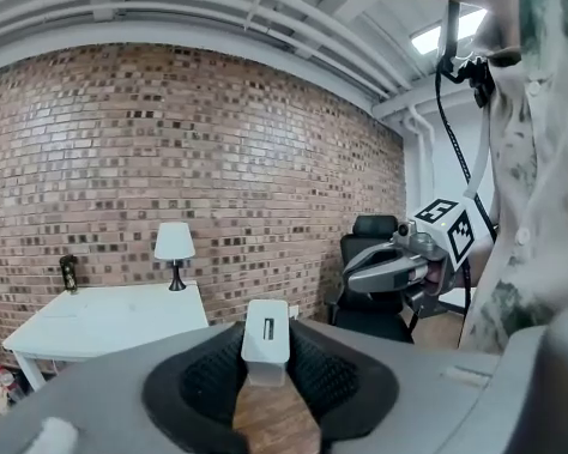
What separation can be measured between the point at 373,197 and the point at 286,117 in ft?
3.617

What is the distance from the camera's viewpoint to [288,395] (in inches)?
33.14

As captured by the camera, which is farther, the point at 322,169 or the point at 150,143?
the point at 322,169

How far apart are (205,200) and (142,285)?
0.611 metres

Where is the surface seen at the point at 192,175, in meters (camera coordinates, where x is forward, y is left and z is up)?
(0.907, 0.501, 0.293)

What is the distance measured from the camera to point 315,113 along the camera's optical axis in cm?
130.3

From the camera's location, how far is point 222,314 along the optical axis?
1.037 metres

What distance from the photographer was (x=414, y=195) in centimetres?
201.2

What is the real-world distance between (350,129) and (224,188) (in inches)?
49.23

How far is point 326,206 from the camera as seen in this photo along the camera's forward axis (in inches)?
55.19

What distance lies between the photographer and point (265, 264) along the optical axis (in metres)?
1.169

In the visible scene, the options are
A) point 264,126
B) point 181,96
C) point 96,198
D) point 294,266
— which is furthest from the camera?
point 294,266

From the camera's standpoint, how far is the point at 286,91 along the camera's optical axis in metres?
1.168

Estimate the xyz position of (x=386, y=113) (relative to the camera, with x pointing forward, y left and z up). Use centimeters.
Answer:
(158.0, -105.6, 114.6)

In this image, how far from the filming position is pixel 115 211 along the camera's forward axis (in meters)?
0.709

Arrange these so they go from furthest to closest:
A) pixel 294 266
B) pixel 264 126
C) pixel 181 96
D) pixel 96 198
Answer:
pixel 294 266 → pixel 264 126 → pixel 181 96 → pixel 96 198

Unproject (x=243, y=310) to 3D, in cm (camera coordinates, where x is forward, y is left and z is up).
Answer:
(111.2, 25.9, -56.2)

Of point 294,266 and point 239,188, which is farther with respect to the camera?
point 294,266

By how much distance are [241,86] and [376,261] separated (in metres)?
1.286

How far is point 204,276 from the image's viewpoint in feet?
3.189

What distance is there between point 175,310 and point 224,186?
0.711 meters

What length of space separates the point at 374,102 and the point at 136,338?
8.426 ft
